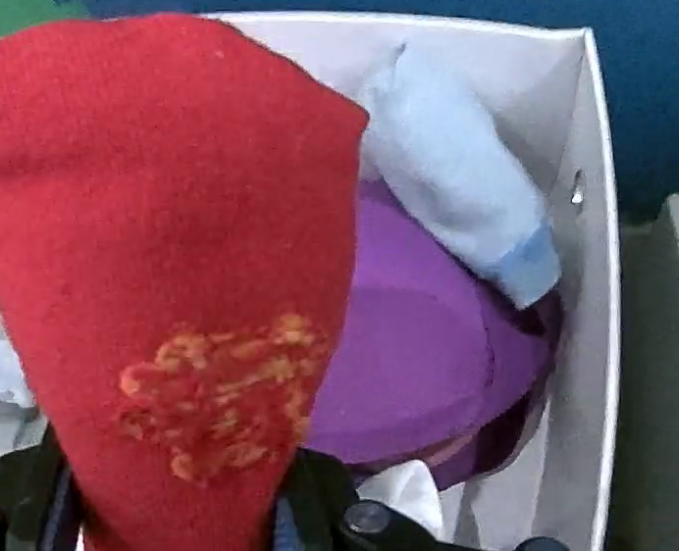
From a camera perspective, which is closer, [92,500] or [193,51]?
[193,51]

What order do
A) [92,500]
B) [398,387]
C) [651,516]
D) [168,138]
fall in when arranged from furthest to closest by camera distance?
[651,516], [398,387], [92,500], [168,138]

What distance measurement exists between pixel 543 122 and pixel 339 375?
0.139 m

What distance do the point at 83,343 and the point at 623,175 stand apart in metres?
0.538

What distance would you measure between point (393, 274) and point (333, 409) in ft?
0.173

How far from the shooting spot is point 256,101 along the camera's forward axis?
0.066 metres

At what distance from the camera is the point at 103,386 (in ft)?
0.242

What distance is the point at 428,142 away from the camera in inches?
8.40

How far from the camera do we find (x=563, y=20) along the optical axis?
37.3 cm

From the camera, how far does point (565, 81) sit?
230mm

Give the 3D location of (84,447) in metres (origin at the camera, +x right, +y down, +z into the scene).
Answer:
(-0.036, 0.026, 0.080)

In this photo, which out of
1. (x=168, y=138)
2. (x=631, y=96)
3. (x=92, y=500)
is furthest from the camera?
(x=631, y=96)

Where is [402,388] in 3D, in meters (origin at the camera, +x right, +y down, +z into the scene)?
(0.021, 0.036, 0.194)

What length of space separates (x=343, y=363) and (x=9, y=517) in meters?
0.133

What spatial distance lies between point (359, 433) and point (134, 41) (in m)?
0.151

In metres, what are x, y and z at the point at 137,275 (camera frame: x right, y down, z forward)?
(-0.023, 0.000, 0.066)

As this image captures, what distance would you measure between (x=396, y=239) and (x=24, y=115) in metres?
0.178

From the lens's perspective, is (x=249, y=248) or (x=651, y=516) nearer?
(x=249, y=248)

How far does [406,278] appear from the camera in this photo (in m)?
0.214

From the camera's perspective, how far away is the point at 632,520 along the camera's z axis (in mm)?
383

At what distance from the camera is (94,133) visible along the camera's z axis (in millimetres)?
59

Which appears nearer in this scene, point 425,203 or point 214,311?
point 214,311

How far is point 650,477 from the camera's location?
1.202 feet
